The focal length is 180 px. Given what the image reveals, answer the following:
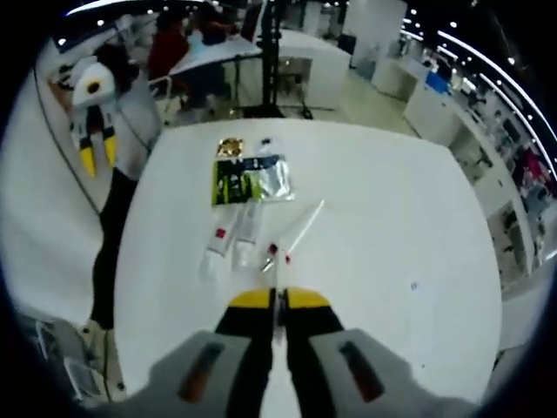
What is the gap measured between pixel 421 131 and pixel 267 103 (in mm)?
2369

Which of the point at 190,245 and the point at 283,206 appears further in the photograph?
the point at 283,206

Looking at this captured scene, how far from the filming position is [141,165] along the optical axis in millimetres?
380

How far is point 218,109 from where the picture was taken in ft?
5.74

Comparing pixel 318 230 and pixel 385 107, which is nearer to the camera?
pixel 318 230

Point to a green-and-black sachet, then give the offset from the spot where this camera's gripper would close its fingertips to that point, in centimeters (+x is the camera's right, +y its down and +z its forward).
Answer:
(233, 184), offset (-10.2, -10.1, 22.5)

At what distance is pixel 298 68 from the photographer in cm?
150.8

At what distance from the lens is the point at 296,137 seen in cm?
44.4

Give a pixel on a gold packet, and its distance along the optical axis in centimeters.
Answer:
(230, 146), 41.1 centimeters

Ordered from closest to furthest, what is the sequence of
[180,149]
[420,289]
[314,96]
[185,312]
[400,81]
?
[185,312], [420,289], [180,149], [314,96], [400,81]

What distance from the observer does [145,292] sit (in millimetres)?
232

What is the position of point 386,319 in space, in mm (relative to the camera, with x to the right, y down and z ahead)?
(190, 199, 235)

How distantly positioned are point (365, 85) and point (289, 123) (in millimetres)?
3325

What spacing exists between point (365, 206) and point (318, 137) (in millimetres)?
224

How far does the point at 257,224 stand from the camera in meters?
0.29

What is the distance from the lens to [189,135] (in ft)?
1.42

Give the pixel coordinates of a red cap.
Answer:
(288, 259)

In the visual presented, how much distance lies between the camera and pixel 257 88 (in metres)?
1.51

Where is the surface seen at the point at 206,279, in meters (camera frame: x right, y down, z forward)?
(-0.118, 0.116, 0.261)

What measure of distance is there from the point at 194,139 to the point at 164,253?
0.30 meters
